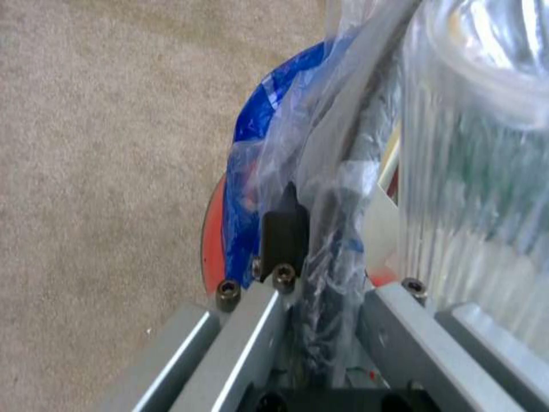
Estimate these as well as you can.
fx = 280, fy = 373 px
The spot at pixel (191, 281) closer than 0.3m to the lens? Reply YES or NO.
NO.
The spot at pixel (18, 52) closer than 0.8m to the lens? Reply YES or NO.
YES.
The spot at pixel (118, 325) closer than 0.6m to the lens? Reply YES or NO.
YES.
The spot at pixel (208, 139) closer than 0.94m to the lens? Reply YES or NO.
YES.
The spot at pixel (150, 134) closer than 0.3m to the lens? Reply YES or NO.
NO.
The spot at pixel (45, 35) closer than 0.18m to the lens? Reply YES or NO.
NO.
